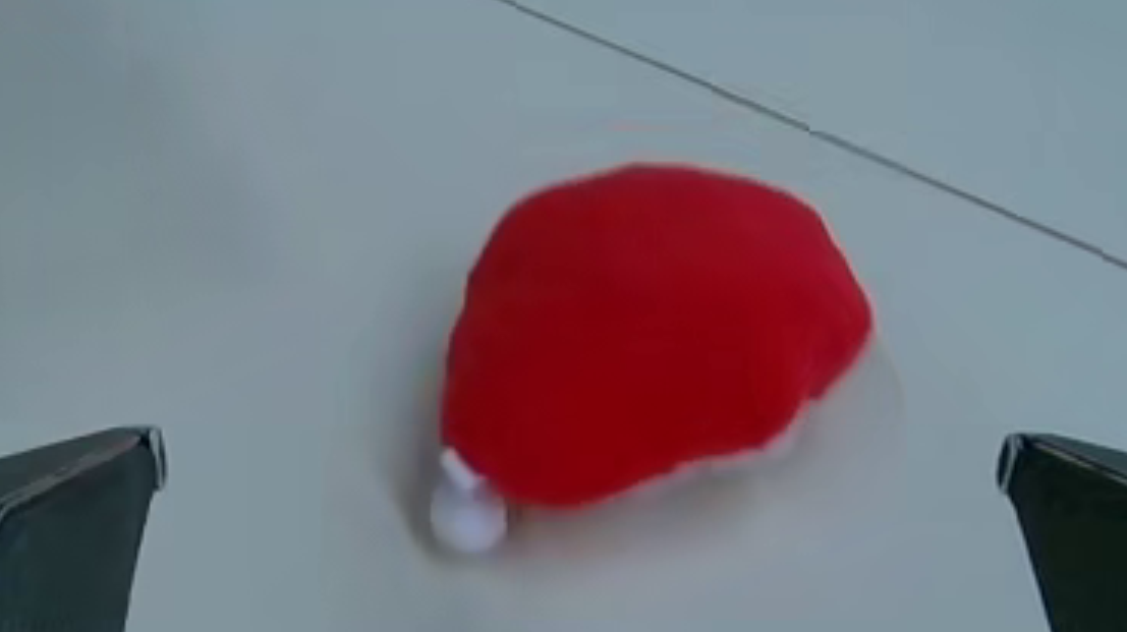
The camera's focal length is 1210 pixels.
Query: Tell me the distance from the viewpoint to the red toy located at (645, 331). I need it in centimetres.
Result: ~17.4 cm
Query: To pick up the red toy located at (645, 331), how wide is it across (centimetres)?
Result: ~4.9 cm
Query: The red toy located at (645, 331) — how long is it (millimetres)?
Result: ~69 mm
